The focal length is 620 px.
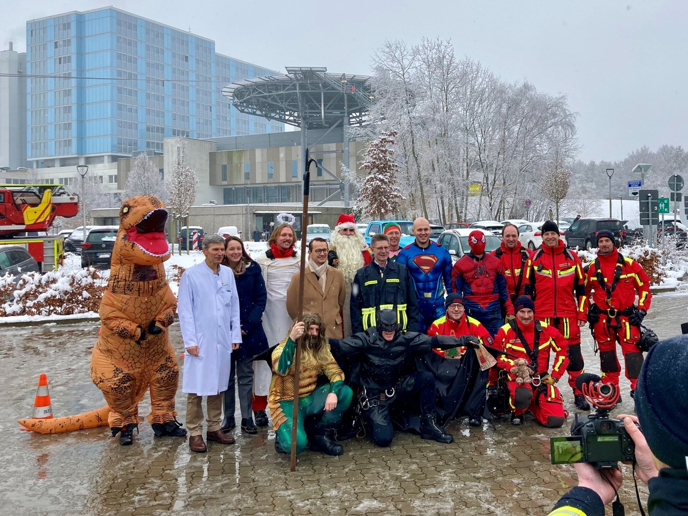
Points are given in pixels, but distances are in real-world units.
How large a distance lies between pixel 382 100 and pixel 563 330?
29.0 meters

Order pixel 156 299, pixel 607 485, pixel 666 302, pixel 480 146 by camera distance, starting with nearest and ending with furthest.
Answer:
1. pixel 607 485
2. pixel 156 299
3. pixel 666 302
4. pixel 480 146

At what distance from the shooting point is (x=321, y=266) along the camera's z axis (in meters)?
5.99

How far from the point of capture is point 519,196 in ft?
117

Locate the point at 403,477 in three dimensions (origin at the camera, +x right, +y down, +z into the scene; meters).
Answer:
(0.44, 1.64, 4.63)

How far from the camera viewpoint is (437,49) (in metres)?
32.9

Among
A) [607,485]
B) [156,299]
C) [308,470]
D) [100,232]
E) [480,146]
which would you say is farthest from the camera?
[480,146]

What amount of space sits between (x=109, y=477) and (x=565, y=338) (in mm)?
4496

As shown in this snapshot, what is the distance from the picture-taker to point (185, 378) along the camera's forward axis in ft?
17.4

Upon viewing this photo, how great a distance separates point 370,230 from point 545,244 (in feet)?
56.1

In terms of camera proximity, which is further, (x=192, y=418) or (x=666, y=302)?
(x=666, y=302)

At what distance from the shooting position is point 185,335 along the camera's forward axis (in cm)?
534

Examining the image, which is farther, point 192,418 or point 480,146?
point 480,146

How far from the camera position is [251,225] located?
1839 inches

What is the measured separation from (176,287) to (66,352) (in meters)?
5.73

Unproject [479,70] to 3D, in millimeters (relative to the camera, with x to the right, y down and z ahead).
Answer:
(7296, -10155, 33308)

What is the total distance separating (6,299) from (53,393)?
7058mm

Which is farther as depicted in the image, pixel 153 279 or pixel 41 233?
pixel 41 233

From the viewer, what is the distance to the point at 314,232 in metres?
31.1

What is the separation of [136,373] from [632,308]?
492 cm

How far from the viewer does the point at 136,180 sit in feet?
212

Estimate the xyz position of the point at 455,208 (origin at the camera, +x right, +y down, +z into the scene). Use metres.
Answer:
(6.14, -2.73, 33.91)

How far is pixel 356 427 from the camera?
18.6 ft
